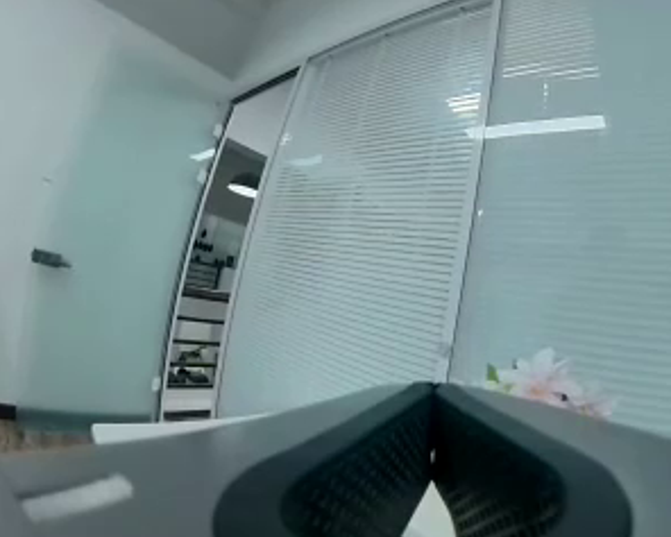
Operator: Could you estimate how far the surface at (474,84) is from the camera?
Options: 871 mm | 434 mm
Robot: 871 mm
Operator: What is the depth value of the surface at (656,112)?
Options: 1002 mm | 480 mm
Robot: 480 mm
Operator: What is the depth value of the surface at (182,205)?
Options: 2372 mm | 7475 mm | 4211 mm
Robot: 2372 mm
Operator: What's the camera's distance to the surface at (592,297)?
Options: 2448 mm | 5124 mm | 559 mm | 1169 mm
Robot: 559 mm
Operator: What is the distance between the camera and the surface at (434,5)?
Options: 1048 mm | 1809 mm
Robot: 1048 mm
